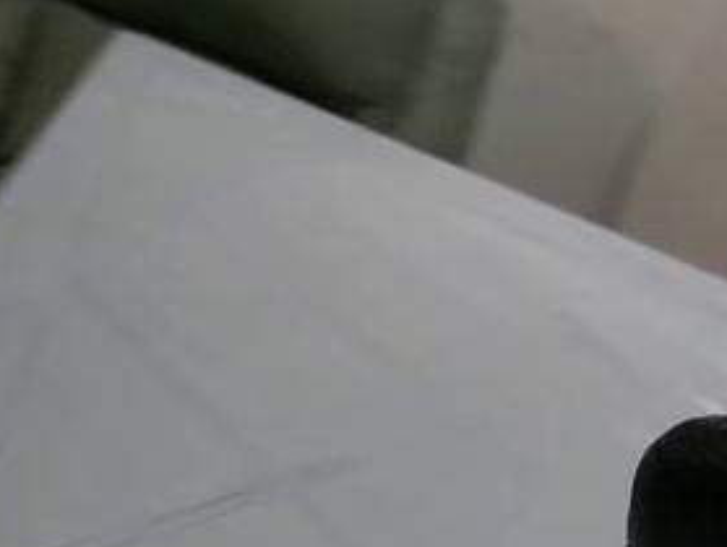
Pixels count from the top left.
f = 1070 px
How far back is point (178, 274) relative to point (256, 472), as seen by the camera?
Roughly 4.1 in.
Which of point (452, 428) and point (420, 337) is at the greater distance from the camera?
Point (420, 337) is more distant.
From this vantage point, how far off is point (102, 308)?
11.6 in or so.
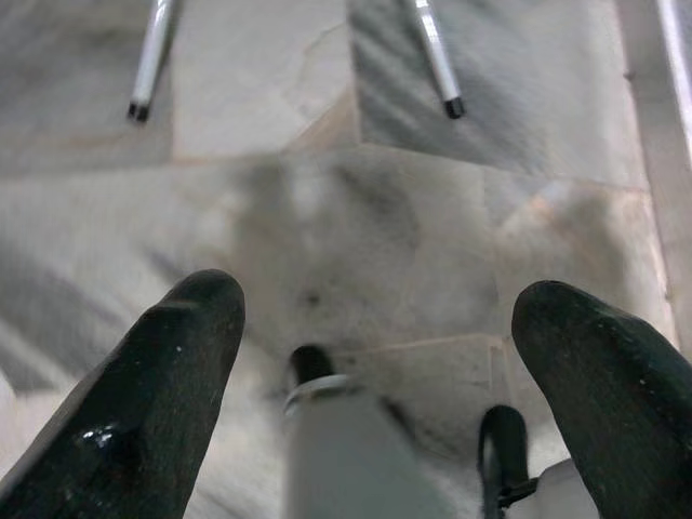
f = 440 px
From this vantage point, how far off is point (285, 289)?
25.7 in or so.
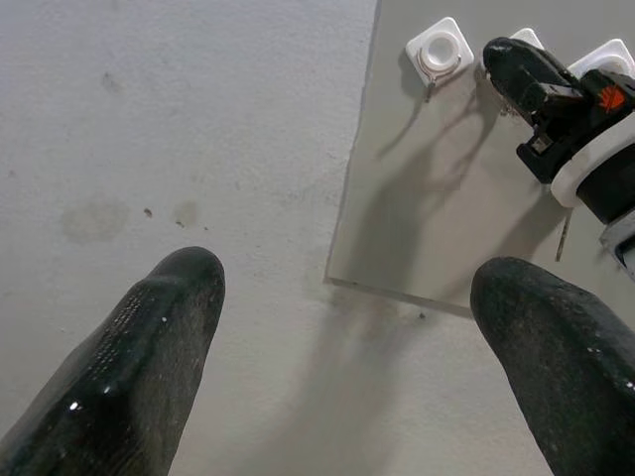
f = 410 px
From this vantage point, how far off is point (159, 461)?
2.7 in or so.
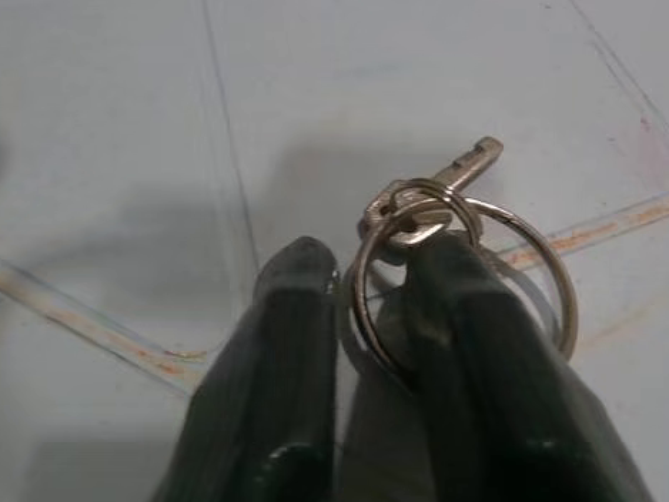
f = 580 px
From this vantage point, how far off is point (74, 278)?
4.2 in or so.
